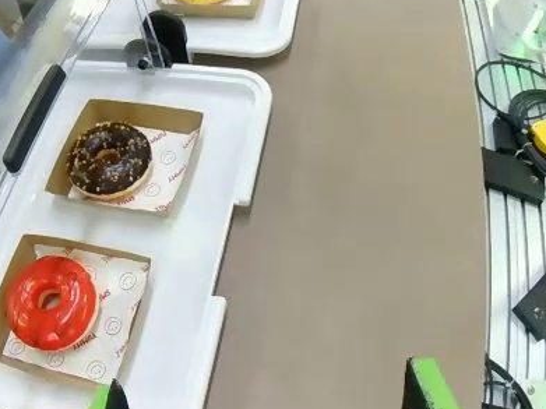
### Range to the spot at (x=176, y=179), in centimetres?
I'd say 52.2 centimetres.

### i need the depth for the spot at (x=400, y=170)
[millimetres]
Close to 578 millimetres.

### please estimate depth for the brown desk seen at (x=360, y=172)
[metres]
Depth: 0.571 metres.

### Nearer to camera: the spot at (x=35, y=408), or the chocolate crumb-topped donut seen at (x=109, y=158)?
Closer: the spot at (x=35, y=408)

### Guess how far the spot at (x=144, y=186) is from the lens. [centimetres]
The spot at (x=144, y=186) sits about 51.6 centimetres away.

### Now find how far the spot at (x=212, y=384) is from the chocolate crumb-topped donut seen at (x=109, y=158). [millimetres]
Straight line: 261 millimetres.

